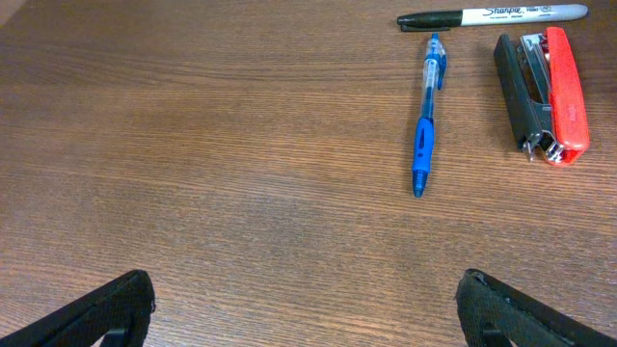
Looking at the gripper, is the marker at 440,20 off to its left or its right?
(A) left
(B) right
Answer: B
Looking at the gripper, is the stapler at 534,59 off to its left or its right?
(A) left
(B) right
Answer: B
Looking at the gripper, is the blue pen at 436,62 off to its left or its right?
(A) right
(B) left
Answer: A
From the gripper's perspective, how far above or below its aim is the blue pen?
(A) 2 inches down
(B) 2 inches up
Answer: B
How much up-down offset separates the marker at 440,20 from the TCP's approach line in the tool frame?
(A) 3 inches down
(B) 3 inches up
Answer: B
Which vertical adjustment, up or down in the camera picture, aims the jaws straight at the stapler at 534,59?
(A) up
(B) down
Answer: A
Ignoring left-right and up-down, how far ahead of the fingers along the gripper's pointing direction is the stapler at 534,59?
(A) 6 inches
(B) 11 inches
(C) 3 inches
(D) 2 inches
Answer: A
